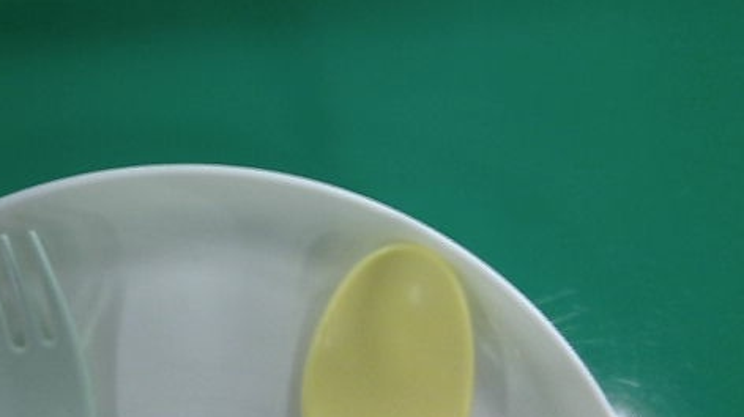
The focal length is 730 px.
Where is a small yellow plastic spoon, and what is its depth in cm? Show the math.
Position in the image: (388, 383)
Edges: (301, 409), (468, 409)
Size in the image = 468 − 301 = 167 px
True size ≈ 3.4 cm
Distance from the camera = focal length × true size ÷ size in the image = 730 × 3.4 ÷ 167 = 14.9 cm
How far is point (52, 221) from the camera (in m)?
0.140
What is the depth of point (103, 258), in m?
0.149
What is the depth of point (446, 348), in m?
0.148
